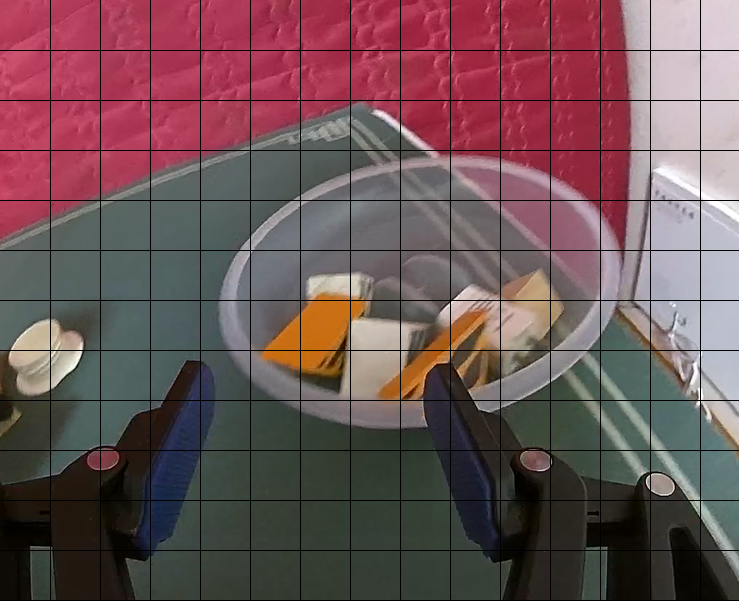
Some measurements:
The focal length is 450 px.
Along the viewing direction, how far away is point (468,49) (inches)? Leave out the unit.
22.0

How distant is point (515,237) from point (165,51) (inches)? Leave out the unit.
18.6

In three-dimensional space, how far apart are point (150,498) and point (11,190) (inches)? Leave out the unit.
25.8

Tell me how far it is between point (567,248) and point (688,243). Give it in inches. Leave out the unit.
24.9

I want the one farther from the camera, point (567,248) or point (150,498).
point (567,248)

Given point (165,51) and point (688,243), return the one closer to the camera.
point (165,51)

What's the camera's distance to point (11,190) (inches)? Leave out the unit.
19.0

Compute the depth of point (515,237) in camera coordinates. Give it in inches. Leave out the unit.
11.7

